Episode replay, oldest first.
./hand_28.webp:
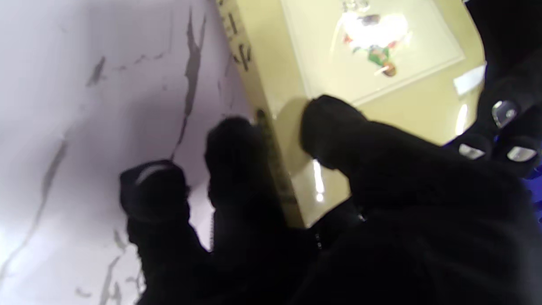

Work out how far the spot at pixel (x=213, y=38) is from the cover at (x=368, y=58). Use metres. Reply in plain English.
A straight line from the spot at pixel (x=213, y=38) to the cover at (x=368, y=58) would be 0.09 meters long.
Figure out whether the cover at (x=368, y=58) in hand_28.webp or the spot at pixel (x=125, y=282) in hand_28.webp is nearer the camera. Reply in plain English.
Weighing the spot at pixel (x=125, y=282) in hand_28.webp against the cover at (x=368, y=58) in hand_28.webp for camera distance, the nearer is the spot at pixel (x=125, y=282) in hand_28.webp.
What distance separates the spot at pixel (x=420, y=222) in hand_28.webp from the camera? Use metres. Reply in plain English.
The distance between the lens and the spot at pixel (x=420, y=222) in hand_28.webp is 0.06 meters.
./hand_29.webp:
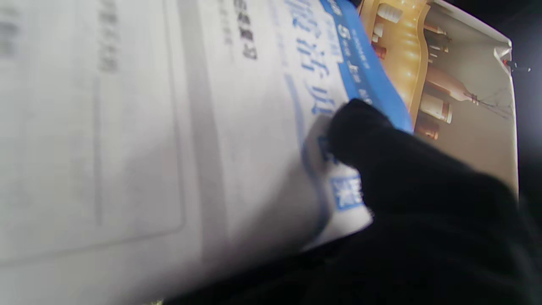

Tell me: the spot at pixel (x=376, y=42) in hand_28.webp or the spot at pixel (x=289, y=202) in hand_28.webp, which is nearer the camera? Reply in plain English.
Between the spot at pixel (x=376, y=42) in hand_28.webp and the spot at pixel (x=289, y=202) in hand_28.webp, the one more in the foreground is the spot at pixel (x=289, y=202) in hand_28.webp.
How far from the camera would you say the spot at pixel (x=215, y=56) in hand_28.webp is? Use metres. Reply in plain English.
The estimated depth of the spot at pixel (x=215, y=56) in hand_28.webp from the camera is 0.14 meters.
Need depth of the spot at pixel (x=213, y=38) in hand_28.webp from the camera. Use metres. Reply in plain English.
The z-distance from the camera to the spot at pixel (x=213, y=38) in hand_28.webp is 0.14 meters.
